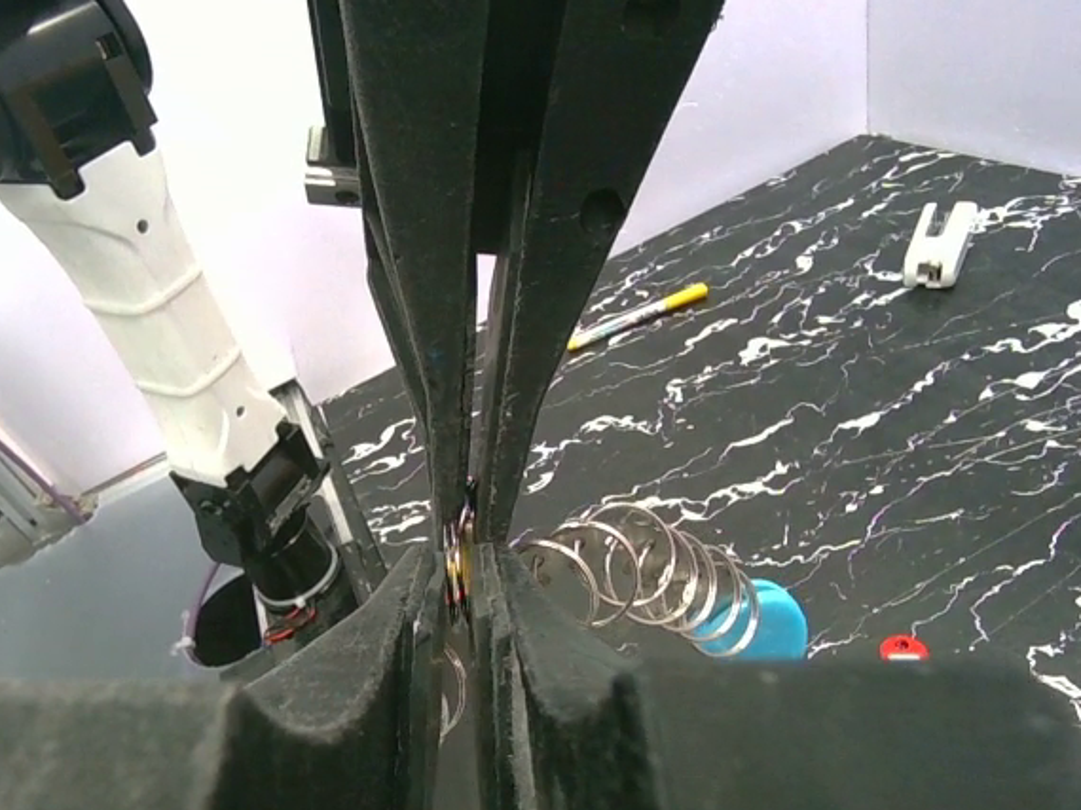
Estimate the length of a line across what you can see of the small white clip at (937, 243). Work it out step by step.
Physical size ≈ 4.4 cm
Endpoints: (912, 235), (966, 253)
Size in pixels = √((966 - 912)² + (253 - 235)²) = 57 px
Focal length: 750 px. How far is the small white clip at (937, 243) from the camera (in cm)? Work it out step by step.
Depth = focal length × physical size / size in pixels = 750 × 4.4 / 57 = 57.9 cm
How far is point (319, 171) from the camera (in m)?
0.177
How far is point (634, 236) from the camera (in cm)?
84.2
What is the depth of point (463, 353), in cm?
14.1
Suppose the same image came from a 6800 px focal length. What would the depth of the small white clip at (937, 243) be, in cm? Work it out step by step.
Depth = focal length × physical size / size in pixels = 6800 × 4.4 / 57 = 524.9 cm
